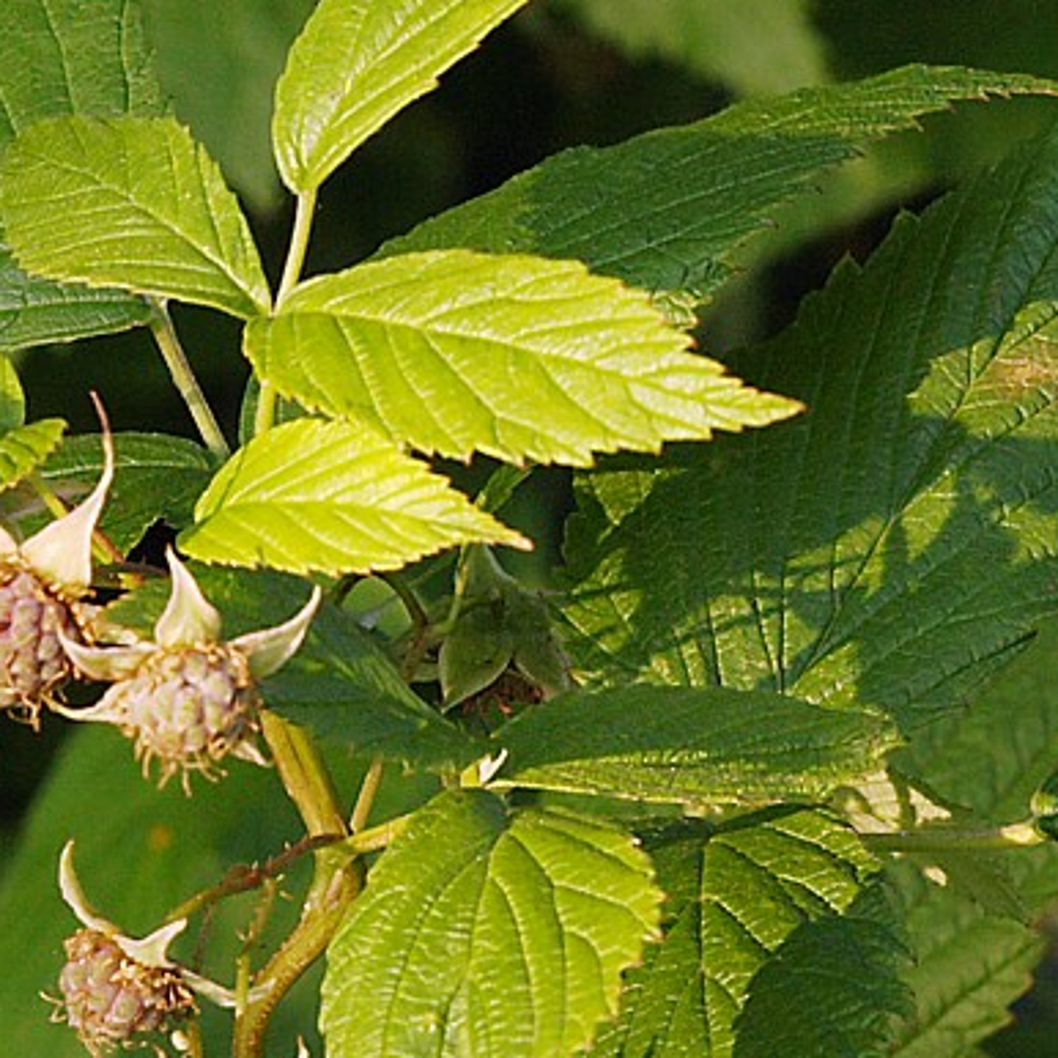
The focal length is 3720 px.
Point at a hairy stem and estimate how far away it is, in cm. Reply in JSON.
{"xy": [187, 382], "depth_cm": 27.0}
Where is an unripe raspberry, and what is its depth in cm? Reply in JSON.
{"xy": [187, 705], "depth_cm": 23.6}
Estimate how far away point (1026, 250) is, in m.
0.28
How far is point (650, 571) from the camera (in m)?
0.28
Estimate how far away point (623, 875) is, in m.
0.24
